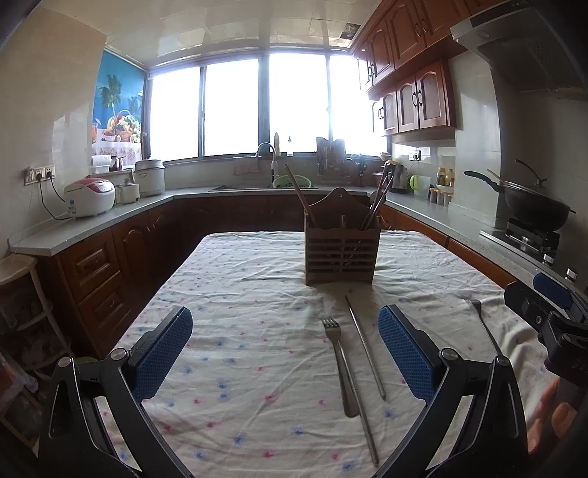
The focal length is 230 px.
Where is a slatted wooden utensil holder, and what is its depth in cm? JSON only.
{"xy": [340, 253], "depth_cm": 42.2}
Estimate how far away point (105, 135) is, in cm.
135.1
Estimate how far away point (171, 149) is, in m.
2.118
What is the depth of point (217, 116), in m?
2.037
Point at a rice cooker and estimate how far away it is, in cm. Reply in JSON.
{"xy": [150, 178], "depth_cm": 151.6}
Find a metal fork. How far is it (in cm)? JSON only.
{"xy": [331, 327], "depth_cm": 31.0}
